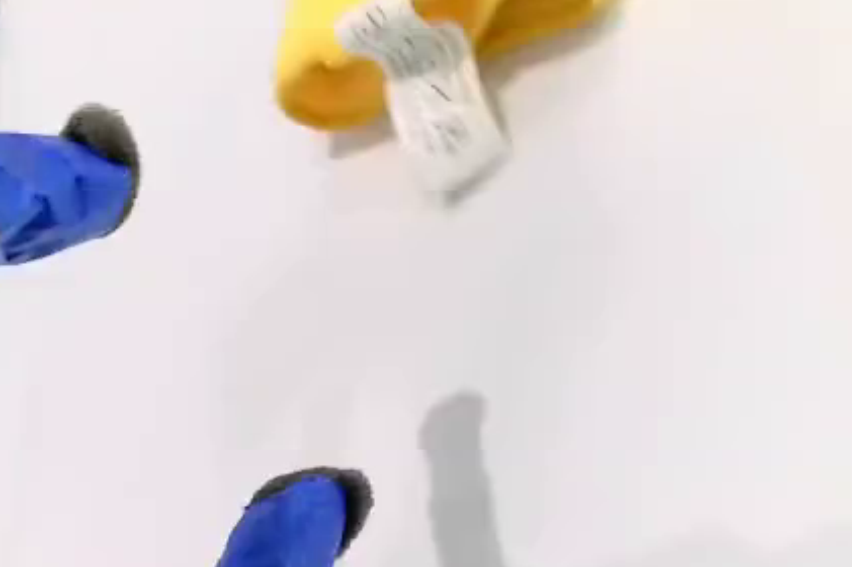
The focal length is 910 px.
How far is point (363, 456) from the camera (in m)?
0.226
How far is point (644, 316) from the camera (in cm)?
17.5
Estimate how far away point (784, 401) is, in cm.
15.3
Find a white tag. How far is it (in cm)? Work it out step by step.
Position in the image: (442, 116)
Edge pixels: (390, 108), (473, 58)
Apparent size = sqrt((473 - 390)**2 + (108 - 58)**2) = 97 px
Actual size ~ 2.2 cm
Distance from the camera = focal length * actual size / apparent size = 910 * 2.2 / 97 = 20.6 cm
